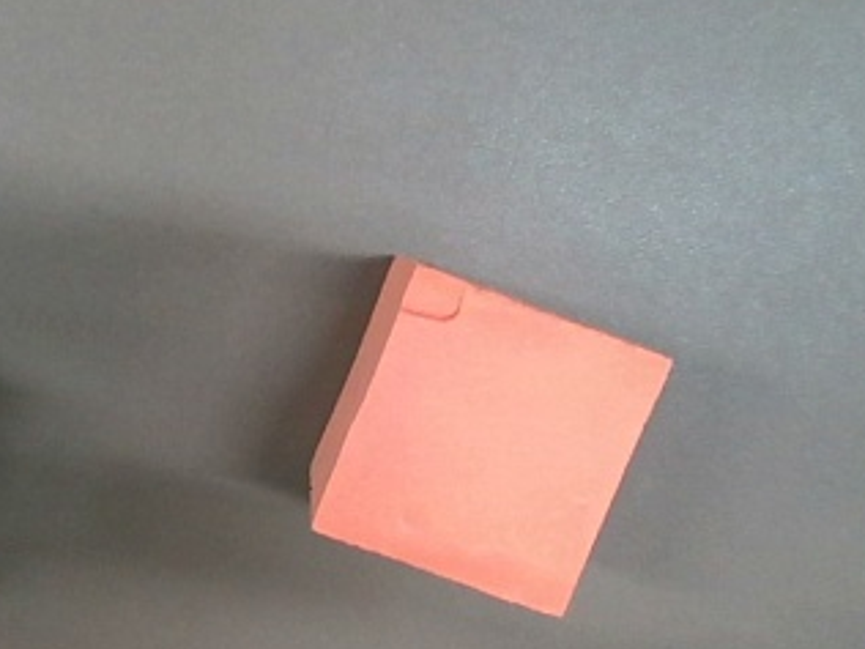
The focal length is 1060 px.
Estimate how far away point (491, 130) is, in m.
0.274
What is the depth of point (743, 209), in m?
0.273
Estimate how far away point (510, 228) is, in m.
0.277
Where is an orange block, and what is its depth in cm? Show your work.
Position in the image: (494, 439)
Endpoints: (431, 574), (532, 307)
Apparent span = √((532 − 431)² + (574 − 307)²) = 285 px
Real span ≈ 6.1 cm
Distance = focal length × real span / apparent span = 1060 × 6.1 / 285 = 22.7 cm
